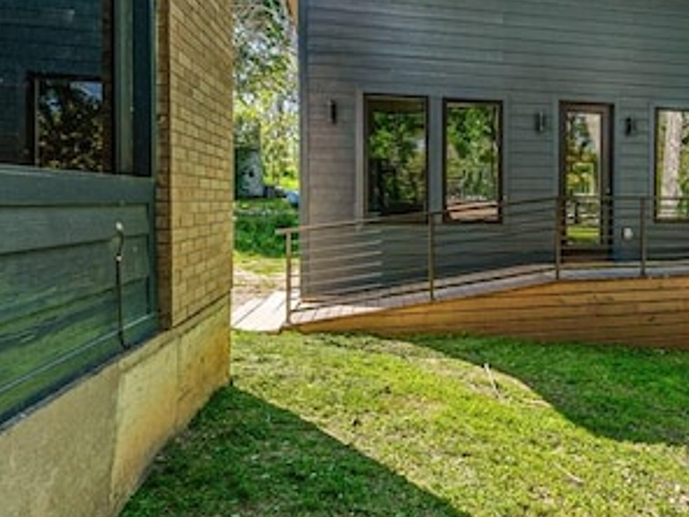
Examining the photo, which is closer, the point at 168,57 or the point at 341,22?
the point at 168,57

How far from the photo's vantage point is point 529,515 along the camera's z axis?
329 cm

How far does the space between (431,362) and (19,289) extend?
13.0 ft

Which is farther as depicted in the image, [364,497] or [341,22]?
[341,22]

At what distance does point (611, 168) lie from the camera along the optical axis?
8.08 meters

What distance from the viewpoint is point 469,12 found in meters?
7.70

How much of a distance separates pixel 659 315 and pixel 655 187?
214 centimetres

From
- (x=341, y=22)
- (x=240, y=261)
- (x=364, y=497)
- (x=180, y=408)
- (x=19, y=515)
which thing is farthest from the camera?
(x=240, y=261)

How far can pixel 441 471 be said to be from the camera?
3692 millimetres

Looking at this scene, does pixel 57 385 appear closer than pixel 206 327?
Yes

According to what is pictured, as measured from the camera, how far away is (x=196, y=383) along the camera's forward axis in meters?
4.18

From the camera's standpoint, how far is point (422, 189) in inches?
311

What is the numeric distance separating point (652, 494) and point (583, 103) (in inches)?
225

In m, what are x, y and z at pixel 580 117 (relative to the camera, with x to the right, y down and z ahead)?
(3.16, -1.88, 8.10)

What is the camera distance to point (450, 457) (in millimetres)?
3879

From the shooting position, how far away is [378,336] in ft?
21.9

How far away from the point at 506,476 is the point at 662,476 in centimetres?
109

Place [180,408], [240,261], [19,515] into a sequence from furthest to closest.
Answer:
[240,261]
[180,408]
[19,515]

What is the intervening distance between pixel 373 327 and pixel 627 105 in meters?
4.57

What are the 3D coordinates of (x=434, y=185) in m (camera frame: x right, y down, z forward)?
(1.13, -0.90, 7.86)

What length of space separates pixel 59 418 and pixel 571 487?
8.50 ft

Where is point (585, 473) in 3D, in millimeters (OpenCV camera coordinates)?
(1469, 1313, 3809)

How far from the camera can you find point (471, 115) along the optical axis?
7918mm
